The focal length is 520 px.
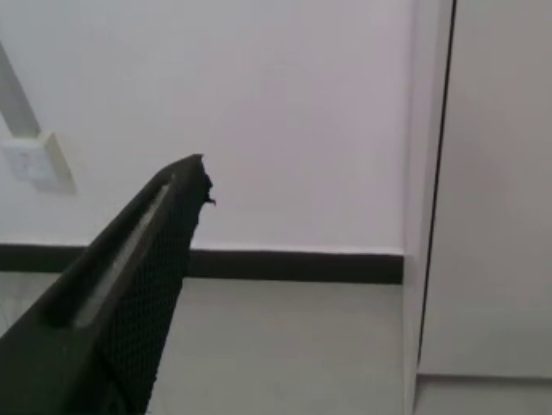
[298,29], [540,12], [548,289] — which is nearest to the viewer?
[540,12]

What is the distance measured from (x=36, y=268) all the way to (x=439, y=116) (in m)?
0.694

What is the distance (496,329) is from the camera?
1.550 feet

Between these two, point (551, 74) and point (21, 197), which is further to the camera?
point (21, 197)

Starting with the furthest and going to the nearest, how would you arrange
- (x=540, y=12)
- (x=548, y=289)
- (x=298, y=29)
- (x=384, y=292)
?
1. (x=384, y=292)
2. (x=298, y=29)
3. (x=548, y=289)
4. (x=540, y=12)

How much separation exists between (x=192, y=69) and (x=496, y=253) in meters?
0.384

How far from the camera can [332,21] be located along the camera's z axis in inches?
20.95

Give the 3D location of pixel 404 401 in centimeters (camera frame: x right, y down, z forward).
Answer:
(15.6, 23.8, 62.2)

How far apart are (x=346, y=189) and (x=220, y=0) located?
270 mm

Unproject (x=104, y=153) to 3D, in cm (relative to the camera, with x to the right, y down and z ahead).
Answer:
(-21.2, -6.9, 68.6)

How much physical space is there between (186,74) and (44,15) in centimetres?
15.6

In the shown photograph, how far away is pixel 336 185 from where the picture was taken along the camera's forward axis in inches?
26.06

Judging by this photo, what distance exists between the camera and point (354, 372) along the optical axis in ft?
2.183

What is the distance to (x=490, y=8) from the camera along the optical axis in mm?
281

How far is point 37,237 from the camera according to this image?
2.624 feet

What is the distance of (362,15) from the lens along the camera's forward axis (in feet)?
1.712

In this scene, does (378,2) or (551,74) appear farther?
(378,2)

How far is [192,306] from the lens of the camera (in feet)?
2.502

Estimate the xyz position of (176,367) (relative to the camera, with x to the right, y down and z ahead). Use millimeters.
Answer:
(-127, 208, 704)

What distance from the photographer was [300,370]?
2.219 feet

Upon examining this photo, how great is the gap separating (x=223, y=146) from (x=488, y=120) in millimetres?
385

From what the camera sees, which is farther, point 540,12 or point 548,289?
point 548,289

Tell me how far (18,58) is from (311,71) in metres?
0.330
